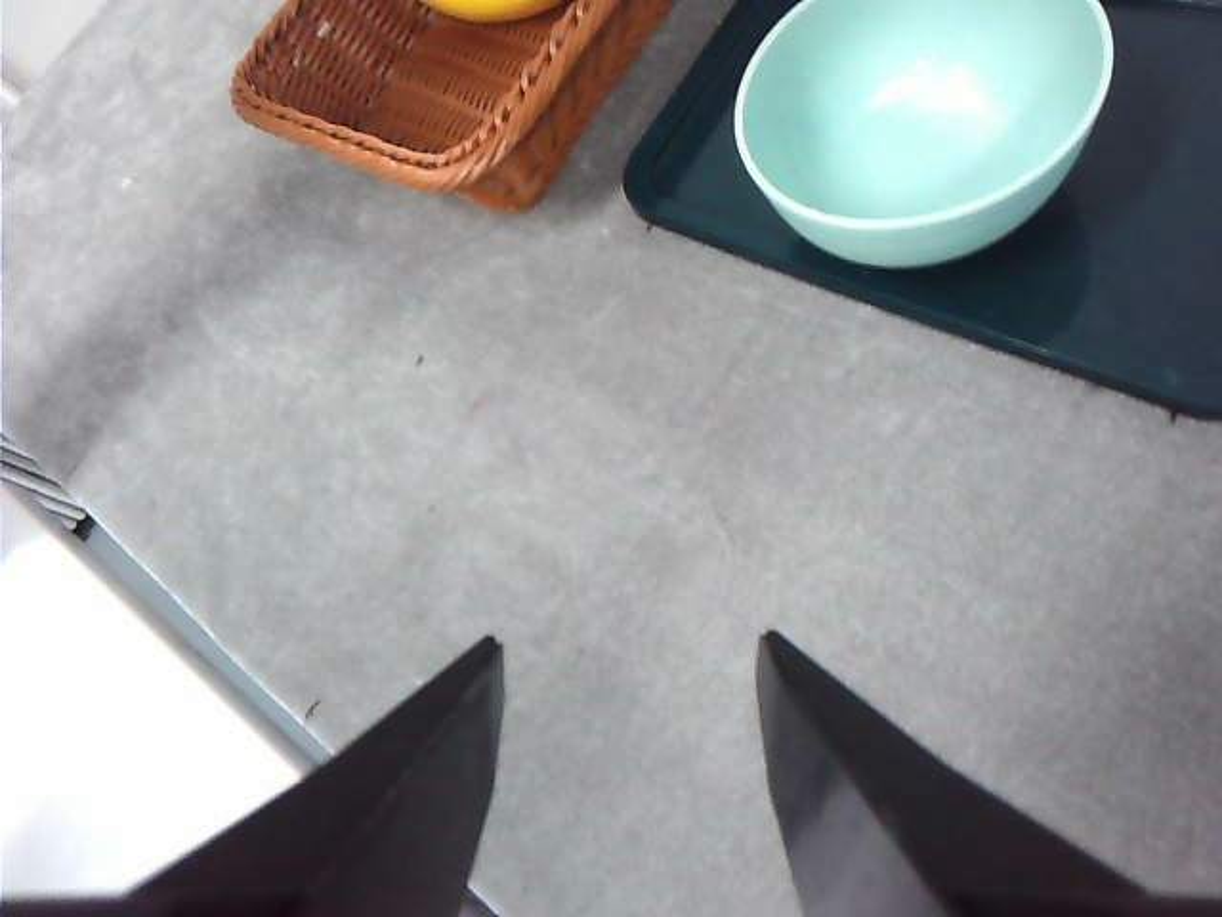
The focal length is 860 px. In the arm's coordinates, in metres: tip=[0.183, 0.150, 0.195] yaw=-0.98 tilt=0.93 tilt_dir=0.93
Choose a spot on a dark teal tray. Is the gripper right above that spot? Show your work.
Dark teal tray: at (1100, 291)
Going straight down, the gripper lands at: (854, 802)
Error right in the picture ≈ 0.103 m
Error up in the picture ≈ 0.160 m
Picture right, in the arm's axes = (cos(yaw), sin(yaw)) = (cos(-0.98), sin(-0.98)) = (0.557, -0.830)
Picture up, in the arm's axes = (-sin(yaw), cos(yaw)) = (0.830, 0.557)
Move = error right * picture right + error up * picture up = 0.103 * (0.557, -0.830) + 0.160 * (0.830, 0.557) = (0.190, 0.004) m
New position = tip + move = (0.183, 0.150) + (0.190, 0.004) = (0.373, 0.154) m
Length of the move = sqrt(0.190^2 + 0.004^2) = 0.190 m
Lined up (within 0.02 m)? 0.190 >= 0.02, so no
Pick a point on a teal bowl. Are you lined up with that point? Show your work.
Teal bowl: at (905, 128)
Going straight down, the gripper lands at: (854, 802)
Error right in the picture ≈ 0.051 m
Error up in the picture ≈ 0.252 m
Picture right, in the arm's axes = (cos(yaw), sin(yaw)) = (cos(-0.98), sin(-0.98)) = (0.557, -0.830)
Picture up, in the arm's axes = (-sin(yaw), cos(yaw)) = (0.830, 0.557)
Move = error right * picture right + error up * picture up = 0.051 * (0.557, -0.830) + 0.252 * (0.830, 0.557) = (0.238, 0.098) m
New position = tip + move = (0.183, 0.150) + (0.238, 0.098) = (0.421, 0.248) m
Length of the move = sqrt(0.238^2 + 0.098^2) = 0.257 m
Lined up (within 0.02 m)? 0.257 >= 0.02, so no
